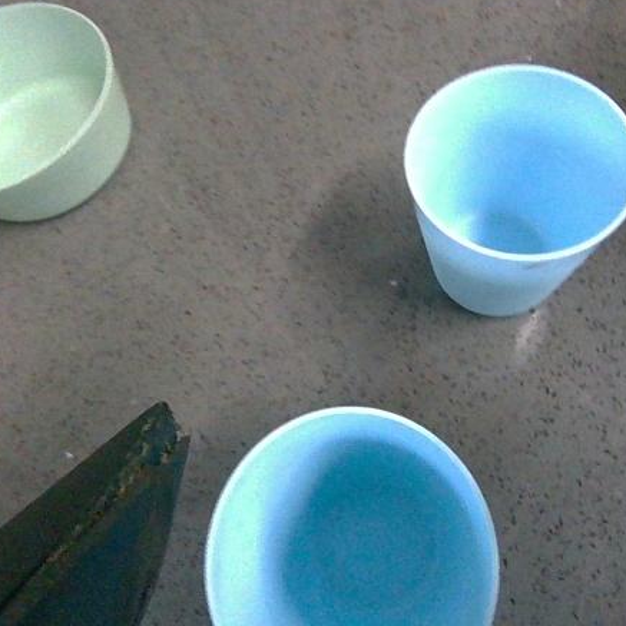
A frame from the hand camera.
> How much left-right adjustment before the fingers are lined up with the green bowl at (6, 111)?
Left: 0.210 metres.
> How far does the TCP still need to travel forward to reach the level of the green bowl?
About 0.257 metres.
